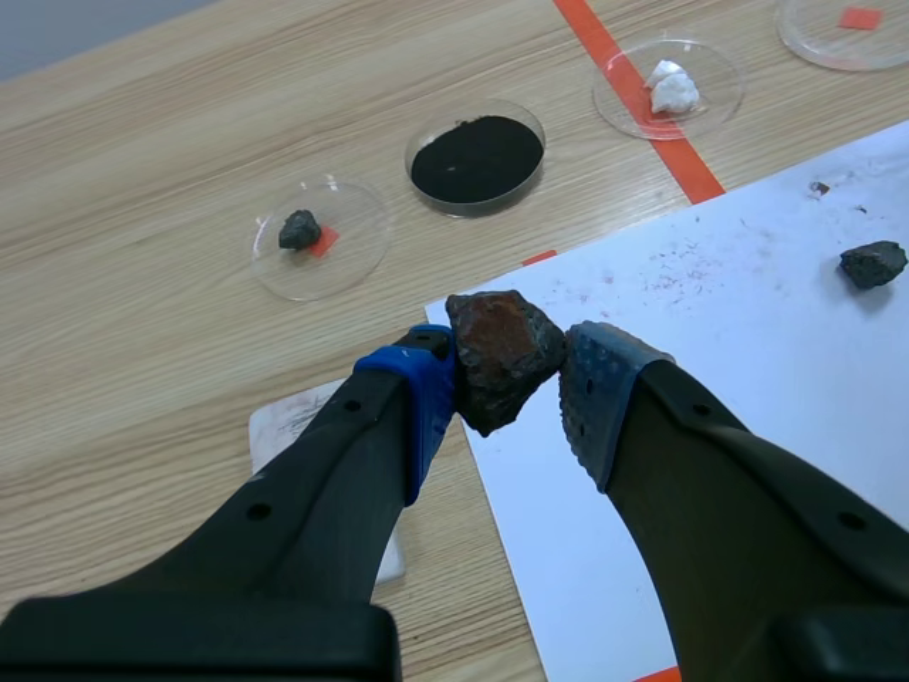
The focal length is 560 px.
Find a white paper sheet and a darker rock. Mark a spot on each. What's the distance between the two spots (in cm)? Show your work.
White paper sheet: at (730, 283), depth ≈ 29.1 cm
Darker rock: at (509, 344), depth ≈ 12.6 cm
Difference across the image ≈ 13.5 cm
Depth difference = 29.1 - 12.6 = 16.5 cm
Total distance = √(difference across the image² + depth difference²) = √(13.5² + 16.5²) = 21.3 cm
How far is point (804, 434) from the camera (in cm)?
25.1
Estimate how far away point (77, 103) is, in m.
0.469
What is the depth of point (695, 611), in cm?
9.6
